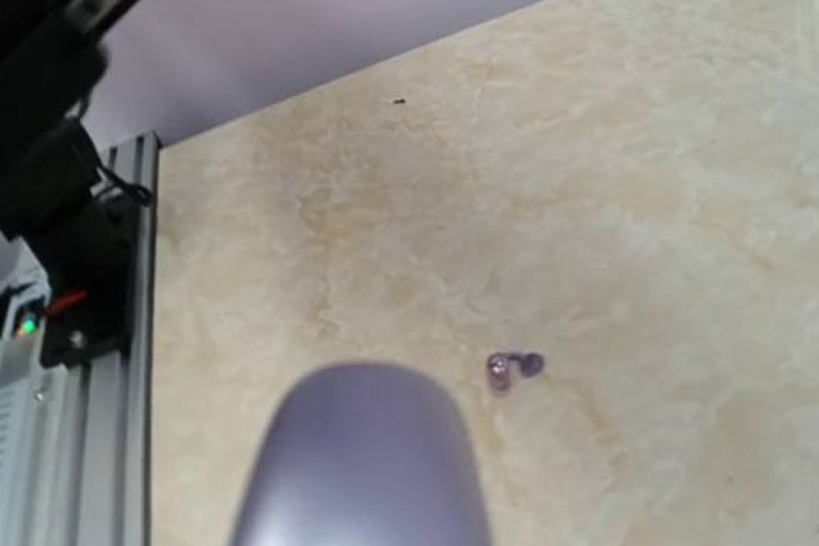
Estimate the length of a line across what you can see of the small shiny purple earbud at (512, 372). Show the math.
Physical span ≈ 2.8 cm
Opposite edges: (486, 372), (540, 372)
Apparent span = 540 − 486 = 54 px
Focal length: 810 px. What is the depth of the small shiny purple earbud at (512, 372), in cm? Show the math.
Distance = focal length × physical span / apparent span = 810 × 2.8 / 54 = 42.0 cm
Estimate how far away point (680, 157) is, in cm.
50.1
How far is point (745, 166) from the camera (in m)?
0.471
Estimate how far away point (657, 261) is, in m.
0.438
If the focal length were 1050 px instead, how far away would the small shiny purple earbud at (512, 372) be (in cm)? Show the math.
Distance = focal length × physical span / apparent span = 1050 × 2.8 / 54 = 54.4 cm
